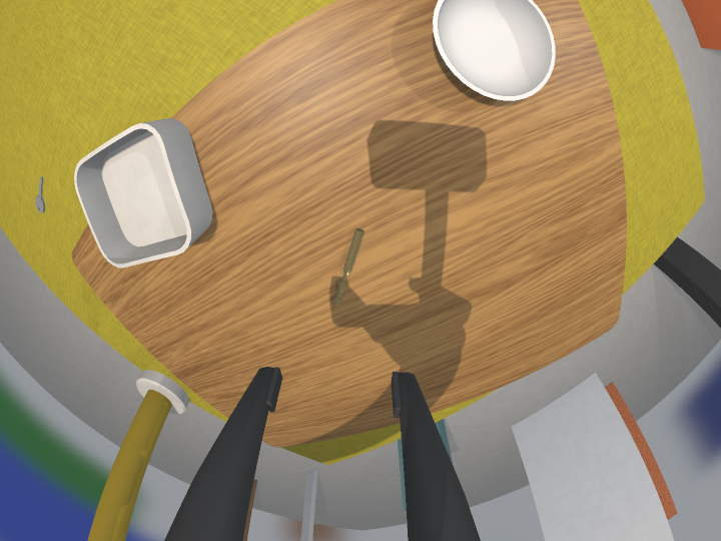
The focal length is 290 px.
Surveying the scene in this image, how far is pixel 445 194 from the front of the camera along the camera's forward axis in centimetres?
20.7

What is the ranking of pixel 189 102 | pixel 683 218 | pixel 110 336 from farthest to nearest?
pixel 110 336, pixel 683 218, pixel 189 102

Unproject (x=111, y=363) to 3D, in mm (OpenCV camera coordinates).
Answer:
(-1628, 606, 1326)

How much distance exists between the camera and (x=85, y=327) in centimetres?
116.7

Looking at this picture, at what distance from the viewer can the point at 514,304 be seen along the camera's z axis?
26.2 centimetres

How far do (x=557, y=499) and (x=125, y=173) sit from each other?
2.126 metres

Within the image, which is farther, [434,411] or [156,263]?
[434,411]

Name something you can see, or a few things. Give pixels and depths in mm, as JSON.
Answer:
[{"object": "bowl", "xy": [496, 45], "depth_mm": 142}, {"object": "tray", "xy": [144, 193], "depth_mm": 197}, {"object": "key", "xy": [42, 202], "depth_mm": 187}]

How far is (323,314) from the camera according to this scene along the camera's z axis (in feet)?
0.873

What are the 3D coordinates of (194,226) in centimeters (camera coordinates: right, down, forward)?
(-12.1, -3.2, 18.6)

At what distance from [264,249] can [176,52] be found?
18.2 centimetres

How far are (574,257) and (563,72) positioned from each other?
17.5 centimetres

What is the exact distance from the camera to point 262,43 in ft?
0.483

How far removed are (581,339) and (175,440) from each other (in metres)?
2.836

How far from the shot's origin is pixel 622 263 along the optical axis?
23.8 cm

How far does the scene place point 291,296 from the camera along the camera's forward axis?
25.5cm

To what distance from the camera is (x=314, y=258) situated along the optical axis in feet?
0.773

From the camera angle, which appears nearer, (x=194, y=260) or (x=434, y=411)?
(x=194, y=260)
